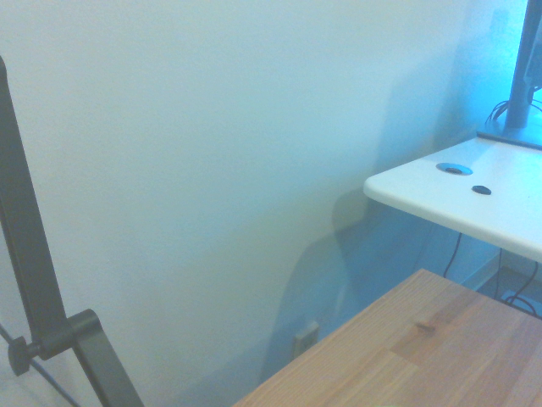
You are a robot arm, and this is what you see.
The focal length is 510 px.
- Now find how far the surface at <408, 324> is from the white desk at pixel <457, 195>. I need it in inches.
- They're about 14.9 inches apart.
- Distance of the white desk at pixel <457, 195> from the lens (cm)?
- About 86.1 centimetres.
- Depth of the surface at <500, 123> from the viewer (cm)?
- Roughly 126.4 centimetres from the viewpoint.
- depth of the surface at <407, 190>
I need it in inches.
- It's about 34.0 inches away.
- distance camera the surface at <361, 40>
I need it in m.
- Approximately 0.851 metres.
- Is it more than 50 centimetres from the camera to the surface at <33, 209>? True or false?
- False.
